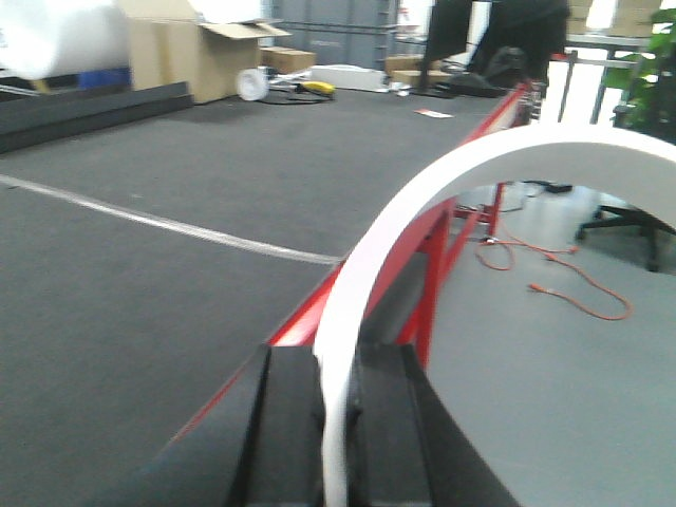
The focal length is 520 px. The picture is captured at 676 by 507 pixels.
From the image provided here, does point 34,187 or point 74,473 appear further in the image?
point 34,187

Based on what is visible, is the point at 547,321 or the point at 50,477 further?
the point at 547,321

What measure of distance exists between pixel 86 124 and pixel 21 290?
2.680 ft

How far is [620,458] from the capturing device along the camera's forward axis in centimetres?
188.0

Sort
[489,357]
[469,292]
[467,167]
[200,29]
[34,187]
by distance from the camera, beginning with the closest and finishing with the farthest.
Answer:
1. [467,167]
2. [34,187]
3. [200,29]
4. [489,357]
5. [469,292]

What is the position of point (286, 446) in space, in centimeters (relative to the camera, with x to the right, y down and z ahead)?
(-0.6, 3.5, 8.5)

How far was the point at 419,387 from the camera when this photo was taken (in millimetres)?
96

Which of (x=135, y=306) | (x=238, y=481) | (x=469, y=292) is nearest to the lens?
(x=238, y=481)

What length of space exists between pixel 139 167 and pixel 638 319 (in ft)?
8.63

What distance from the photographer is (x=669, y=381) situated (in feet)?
7.30

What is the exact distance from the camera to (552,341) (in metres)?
2.51

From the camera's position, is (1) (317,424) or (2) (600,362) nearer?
(1) (317,424)

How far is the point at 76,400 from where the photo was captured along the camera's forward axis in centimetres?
48.6

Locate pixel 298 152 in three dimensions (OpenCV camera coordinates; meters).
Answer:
(-0.066, -0.185, 1.288)

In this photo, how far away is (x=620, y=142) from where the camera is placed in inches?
5.87

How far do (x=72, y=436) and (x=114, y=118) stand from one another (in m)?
1.17

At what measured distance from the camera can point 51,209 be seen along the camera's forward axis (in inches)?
35.39

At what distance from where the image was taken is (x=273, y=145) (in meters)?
1.35

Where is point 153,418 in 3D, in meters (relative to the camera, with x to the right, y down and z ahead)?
(-0.152, 0.170, 0.468)

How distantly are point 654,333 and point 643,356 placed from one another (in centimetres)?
25.2

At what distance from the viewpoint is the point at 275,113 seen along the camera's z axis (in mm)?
1720

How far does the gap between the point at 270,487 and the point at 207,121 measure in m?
1.56

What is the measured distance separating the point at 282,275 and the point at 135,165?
0.59 m
